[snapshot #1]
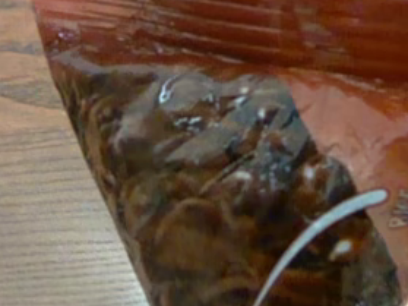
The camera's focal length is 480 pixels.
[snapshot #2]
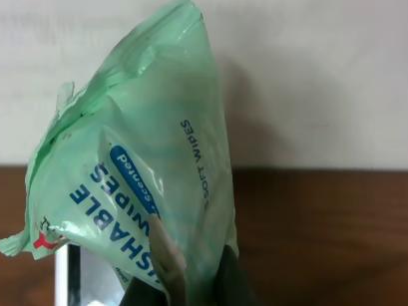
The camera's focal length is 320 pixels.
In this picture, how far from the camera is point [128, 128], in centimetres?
About 7.6 centimeters.

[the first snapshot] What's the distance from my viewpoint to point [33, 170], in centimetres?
About 18.3 centimeters.

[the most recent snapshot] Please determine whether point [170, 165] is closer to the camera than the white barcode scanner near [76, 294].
Yes.

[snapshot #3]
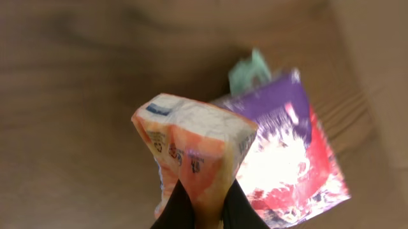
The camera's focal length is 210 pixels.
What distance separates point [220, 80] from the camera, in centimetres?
About 25.1 centimeters.

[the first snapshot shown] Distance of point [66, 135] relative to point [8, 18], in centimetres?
About 4.3 centimeters.

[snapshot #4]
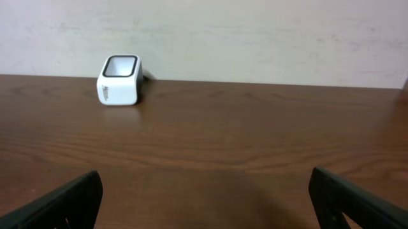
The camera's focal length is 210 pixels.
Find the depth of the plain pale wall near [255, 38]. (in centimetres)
About 54.6 centimeters.

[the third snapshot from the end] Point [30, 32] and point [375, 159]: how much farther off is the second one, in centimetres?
About 9.8 centimeters.

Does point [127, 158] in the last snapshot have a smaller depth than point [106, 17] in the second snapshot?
No.

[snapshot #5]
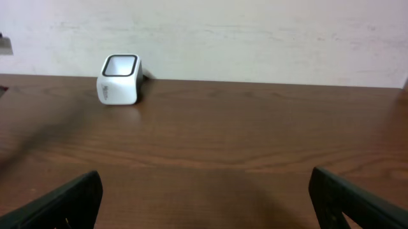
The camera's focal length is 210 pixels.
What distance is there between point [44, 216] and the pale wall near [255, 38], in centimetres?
About 56.9 centimeters.

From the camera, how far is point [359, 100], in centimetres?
About 52.6 centimeters.

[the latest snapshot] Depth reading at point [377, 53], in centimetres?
About 55.5 centimeters.

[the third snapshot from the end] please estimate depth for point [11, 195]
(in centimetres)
About 16.1 centimeters.

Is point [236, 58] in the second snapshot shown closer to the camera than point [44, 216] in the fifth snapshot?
No.

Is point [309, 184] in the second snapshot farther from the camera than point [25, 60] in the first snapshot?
Yes.

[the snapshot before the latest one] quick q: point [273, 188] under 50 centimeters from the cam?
Yes.

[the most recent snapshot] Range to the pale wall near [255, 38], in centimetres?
About 54.6 centimeters.

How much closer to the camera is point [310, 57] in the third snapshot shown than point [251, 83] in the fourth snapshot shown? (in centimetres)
29.2 centimeters.

